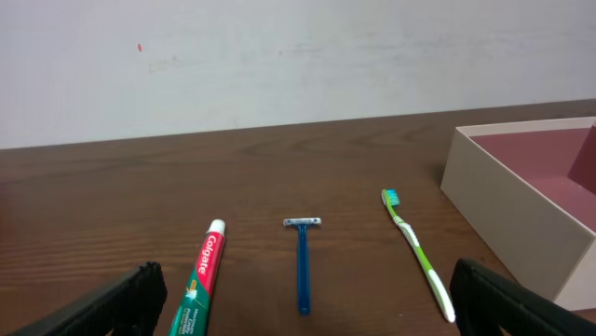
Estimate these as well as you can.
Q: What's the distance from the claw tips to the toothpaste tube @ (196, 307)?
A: Around 20.8 cm
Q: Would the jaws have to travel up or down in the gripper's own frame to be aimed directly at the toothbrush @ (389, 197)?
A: Down
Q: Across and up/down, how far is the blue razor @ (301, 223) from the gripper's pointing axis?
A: 0.1 cm right; 14.5 cm down
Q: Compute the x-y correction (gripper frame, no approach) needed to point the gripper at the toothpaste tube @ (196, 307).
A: 9.0 cm left; 15.2 cm down
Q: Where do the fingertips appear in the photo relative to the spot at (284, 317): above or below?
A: Above
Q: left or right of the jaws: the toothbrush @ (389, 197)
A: Right
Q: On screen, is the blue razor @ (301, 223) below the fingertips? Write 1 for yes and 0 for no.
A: 0
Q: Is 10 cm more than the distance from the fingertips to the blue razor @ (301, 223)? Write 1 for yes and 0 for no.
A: 0
